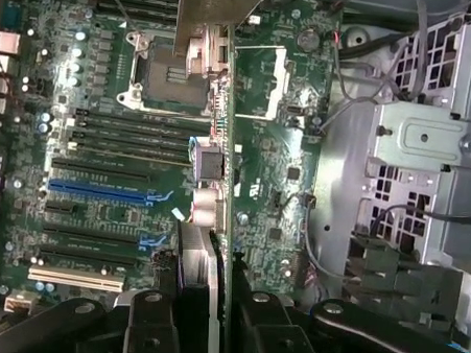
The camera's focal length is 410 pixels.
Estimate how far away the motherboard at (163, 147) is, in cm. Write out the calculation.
Actual size ≈ 29.1 cm
Edges: (3, 128), (316, 166)
Size in pixels = √((316 − 3)² + (166 − 128)²) = 315 px
Depth = focal length × actual size ÷ size in pixels = 410 × 29.1 ÷ 315 = 37.9 cm
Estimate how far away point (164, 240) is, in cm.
37.9
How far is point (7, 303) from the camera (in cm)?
35.8
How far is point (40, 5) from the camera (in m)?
0.372
